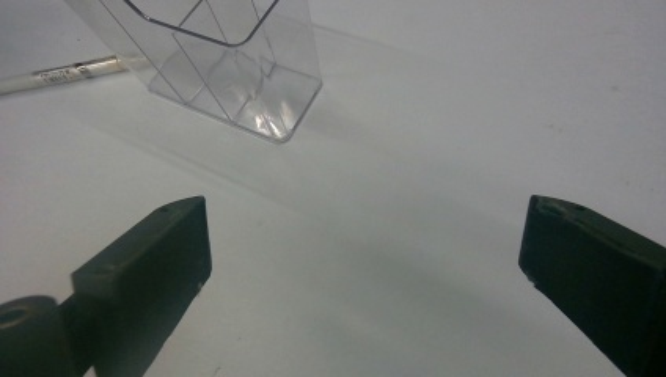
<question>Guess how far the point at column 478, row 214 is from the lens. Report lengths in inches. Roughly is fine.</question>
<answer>Roughly 8 in.</answer>
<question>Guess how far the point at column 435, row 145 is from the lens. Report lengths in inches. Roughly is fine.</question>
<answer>Roughly 9 in.</answer>
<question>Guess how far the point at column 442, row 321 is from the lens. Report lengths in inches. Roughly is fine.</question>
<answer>Roughly 7 in.</answer>
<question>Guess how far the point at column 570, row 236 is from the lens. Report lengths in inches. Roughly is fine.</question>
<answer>Roughly 3 in.</answer>
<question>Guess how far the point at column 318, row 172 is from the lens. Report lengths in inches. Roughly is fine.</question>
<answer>Roughly 9 in.</answer>
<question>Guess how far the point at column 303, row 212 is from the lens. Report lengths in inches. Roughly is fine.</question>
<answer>Roughly 8 in.</answer>
